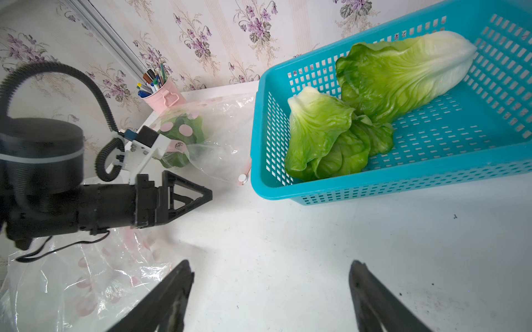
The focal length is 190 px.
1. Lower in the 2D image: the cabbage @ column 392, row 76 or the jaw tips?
the jaw tips
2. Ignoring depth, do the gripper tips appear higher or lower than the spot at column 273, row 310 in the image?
higher
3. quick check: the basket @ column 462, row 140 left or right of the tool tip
right
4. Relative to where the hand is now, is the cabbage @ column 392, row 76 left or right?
right
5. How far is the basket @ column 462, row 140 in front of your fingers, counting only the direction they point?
18.5 cm
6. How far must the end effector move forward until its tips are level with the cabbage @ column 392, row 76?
22.9 cm
